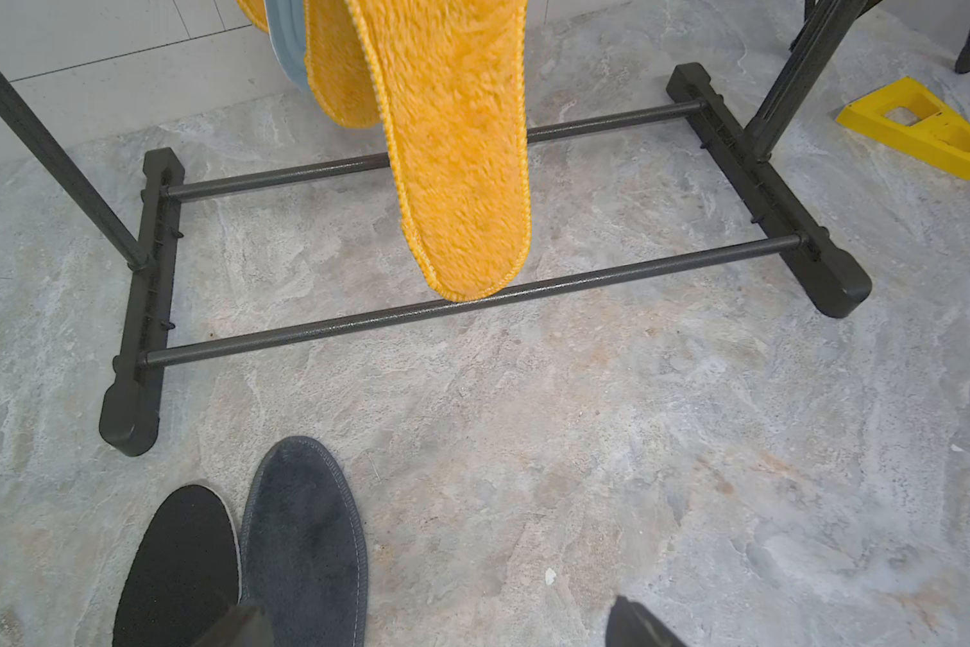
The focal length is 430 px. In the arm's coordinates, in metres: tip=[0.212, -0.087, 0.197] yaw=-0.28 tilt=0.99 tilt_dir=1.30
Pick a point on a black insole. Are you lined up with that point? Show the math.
Black insole: at (174, 581)
Spot straight below the gripper: (448, 629)
Error right in the image: about -0.171 m
Error up in the image: about 0.025 m
Image right, in the arm's axes = (cos(yaw), sin(yaw)) = (cos(-0.28), sin(-0.28)) = (0.961, -0.276)
Image up, in the arm's axes = (-sin(yaw), cos(yaw)) = (0.276, 0.961)
Move = error right * image right + error up * image up = -0.171 * (0.961, -0.276) + 0.025 * (0.276, 0.961) = (-0.157, 0.071) m
New position = tip + move = (0.212, -0.087) + (-0.157, 0.071) = (0.055, -0.016) m
Distance to move = sqrt((-0.157)^2 + 0.071^2) = 0.172 m
Lined up (within 0.02 m)? 0.172 >= 0.02, so no
